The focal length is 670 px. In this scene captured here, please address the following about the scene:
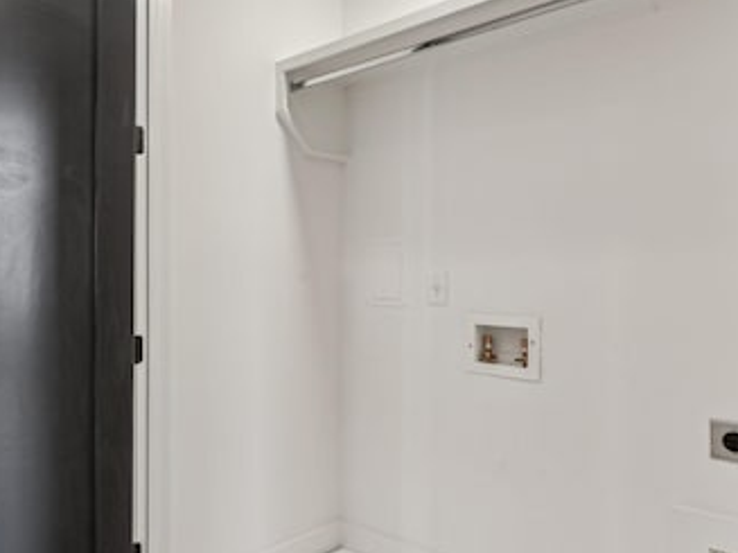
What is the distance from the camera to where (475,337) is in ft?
8.19

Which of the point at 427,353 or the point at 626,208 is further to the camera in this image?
the point at 427,353

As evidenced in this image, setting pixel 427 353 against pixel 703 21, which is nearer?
pixel 703 21

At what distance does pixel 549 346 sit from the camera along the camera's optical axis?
2325 mm

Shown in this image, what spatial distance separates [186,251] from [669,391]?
1501 mm

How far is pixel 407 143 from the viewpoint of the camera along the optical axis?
2675 millimetres

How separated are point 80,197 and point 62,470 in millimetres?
744

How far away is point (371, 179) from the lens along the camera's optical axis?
2.78m

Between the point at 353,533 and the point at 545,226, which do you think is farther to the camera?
the point at 353,533

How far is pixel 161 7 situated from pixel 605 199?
4.78 feet

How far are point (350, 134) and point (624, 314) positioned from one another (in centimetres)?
126

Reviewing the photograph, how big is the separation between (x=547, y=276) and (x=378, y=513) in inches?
45.5

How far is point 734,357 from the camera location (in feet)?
6.59

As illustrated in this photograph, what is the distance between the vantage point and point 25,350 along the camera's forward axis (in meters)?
1.63

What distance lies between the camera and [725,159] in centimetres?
202

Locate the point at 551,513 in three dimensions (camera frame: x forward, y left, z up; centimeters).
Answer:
(231, -56, -76)

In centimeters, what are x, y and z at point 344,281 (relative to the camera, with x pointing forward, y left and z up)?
(286, 12, -2)

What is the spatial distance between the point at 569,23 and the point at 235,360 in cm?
154

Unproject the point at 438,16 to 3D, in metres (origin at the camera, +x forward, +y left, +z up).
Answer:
(2.13, -0.20, 0.79)

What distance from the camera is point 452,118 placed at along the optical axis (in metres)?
2.56

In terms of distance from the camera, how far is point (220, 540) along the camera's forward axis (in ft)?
7.61
